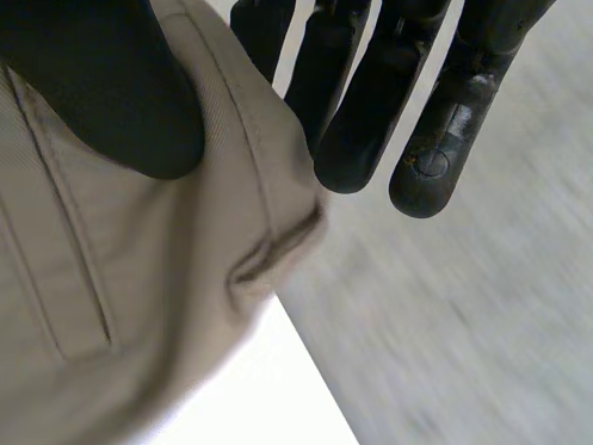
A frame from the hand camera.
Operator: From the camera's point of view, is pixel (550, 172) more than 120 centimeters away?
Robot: No
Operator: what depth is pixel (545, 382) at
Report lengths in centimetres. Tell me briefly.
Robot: The estimated depth of pixel (545, 382) from the camera is 46.2 centimeters.
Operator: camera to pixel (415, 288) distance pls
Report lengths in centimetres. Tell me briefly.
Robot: The distance from the camera to pixel (415, 288) is 52.5 centimeters.
